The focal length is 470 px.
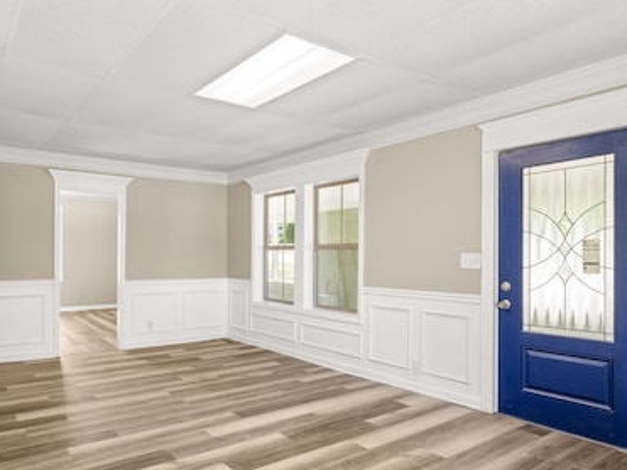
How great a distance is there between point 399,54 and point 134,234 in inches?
172

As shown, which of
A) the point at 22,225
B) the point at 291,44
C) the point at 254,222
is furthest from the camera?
the point at 254,222

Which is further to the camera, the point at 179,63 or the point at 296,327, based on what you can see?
the point at 296,327

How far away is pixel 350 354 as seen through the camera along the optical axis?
4996 mm

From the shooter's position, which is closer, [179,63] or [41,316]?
[179,63]

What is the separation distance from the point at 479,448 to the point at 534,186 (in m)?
1.93

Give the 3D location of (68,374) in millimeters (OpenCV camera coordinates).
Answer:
(-2538, 1442, 4527)

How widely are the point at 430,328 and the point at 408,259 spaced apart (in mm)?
667

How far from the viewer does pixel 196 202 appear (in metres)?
6.74

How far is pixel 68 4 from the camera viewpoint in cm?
233

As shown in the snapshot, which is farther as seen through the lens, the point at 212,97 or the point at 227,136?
the point at 227,136

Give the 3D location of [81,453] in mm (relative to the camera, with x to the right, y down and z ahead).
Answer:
(-1440, 1360, 2697)

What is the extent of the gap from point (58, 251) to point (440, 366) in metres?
4.51

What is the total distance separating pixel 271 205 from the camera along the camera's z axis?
21.5ft

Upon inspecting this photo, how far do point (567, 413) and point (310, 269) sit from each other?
3041 mm

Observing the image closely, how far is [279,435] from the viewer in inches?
124

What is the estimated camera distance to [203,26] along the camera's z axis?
2606 millimetres

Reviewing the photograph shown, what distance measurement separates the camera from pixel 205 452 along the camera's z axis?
2823mm

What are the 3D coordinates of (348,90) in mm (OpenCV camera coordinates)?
(242, -1070, 3662)

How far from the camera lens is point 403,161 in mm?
4613

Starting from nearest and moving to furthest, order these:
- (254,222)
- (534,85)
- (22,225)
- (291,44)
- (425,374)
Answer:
(291,44) → (534,85) → (425,374) → (22,225) → (254,222)

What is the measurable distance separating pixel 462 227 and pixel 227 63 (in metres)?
2.32

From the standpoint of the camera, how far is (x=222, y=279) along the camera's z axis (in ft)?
22.7
